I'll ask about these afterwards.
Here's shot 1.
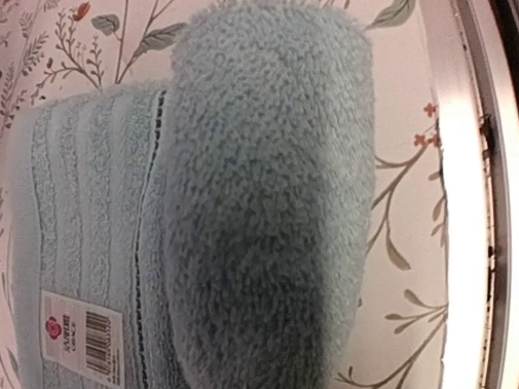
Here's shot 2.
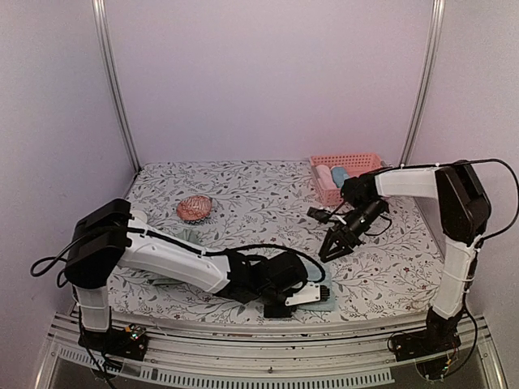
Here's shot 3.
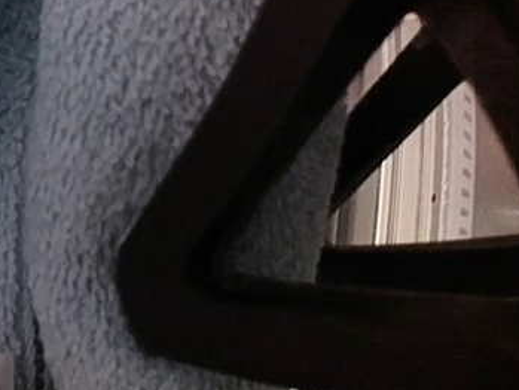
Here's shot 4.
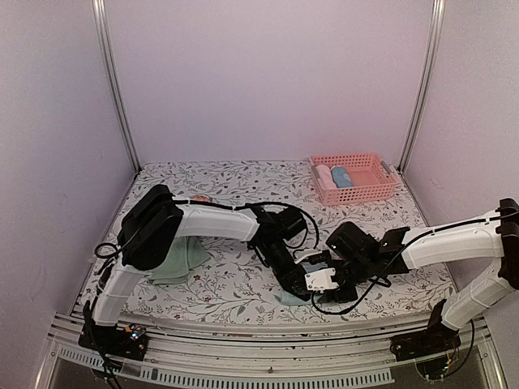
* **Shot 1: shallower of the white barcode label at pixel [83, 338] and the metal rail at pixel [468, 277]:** the metal rail
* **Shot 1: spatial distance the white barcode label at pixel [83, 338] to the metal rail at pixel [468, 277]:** 6 inches
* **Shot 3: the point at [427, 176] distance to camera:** 9 inches
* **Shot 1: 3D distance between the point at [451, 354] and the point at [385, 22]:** 4 inches
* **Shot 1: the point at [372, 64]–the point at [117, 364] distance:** 6 inches
